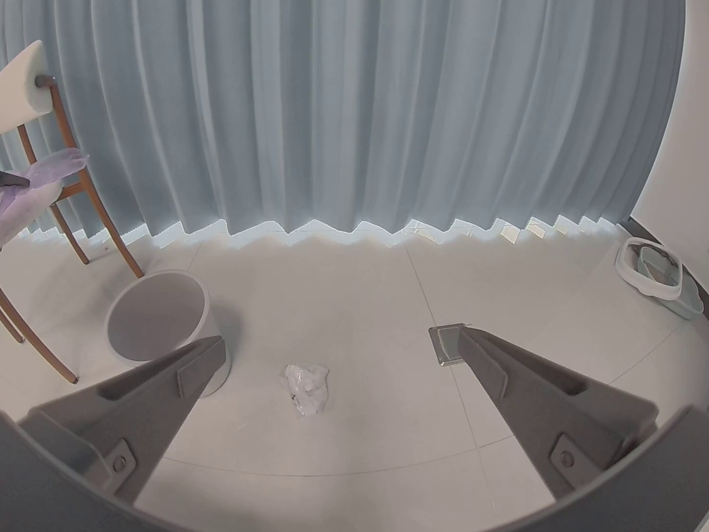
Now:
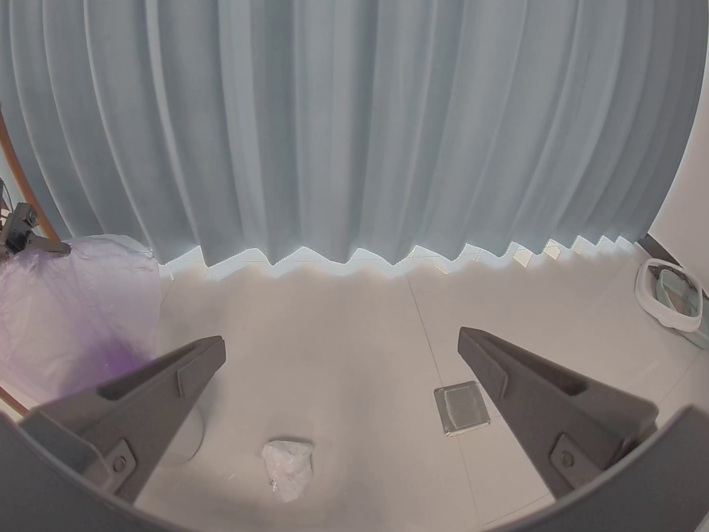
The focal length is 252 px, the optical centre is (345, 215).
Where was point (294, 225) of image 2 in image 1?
[307, 199]
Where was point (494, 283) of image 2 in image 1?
[480, 252]
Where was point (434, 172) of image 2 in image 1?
[426, 154]
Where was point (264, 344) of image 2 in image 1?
[283, 295]
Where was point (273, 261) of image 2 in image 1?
[288, 230]
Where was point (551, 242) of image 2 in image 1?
[533, 220]
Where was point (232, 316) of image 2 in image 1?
[254, 274]
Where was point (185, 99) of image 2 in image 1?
[223, 89]
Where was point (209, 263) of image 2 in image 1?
[231, 232]
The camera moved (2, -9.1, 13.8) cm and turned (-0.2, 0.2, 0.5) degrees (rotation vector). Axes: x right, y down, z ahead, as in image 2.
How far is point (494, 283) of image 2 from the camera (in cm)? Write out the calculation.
In image 1: (480, 252)
Lens distortion: too large to triangulate
Depth ≈ 72.6 cm
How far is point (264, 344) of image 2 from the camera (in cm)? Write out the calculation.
In image 1: (283, 295)
Lens distortion: too large to triangulate
Depth ≈ 58.4 cm
